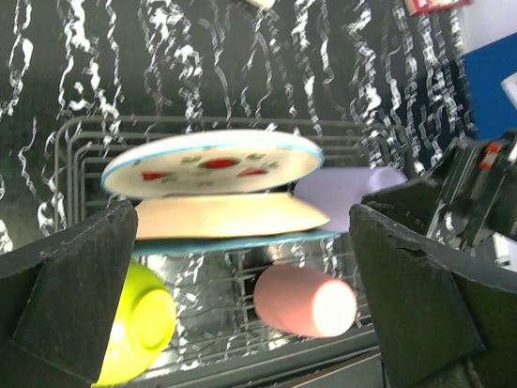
gripper opening for the pink cup: 6.7 cm
measured depth of the pink cup: 36.1 cm
depth of the bowl located at (142, 331): 29.6 cm
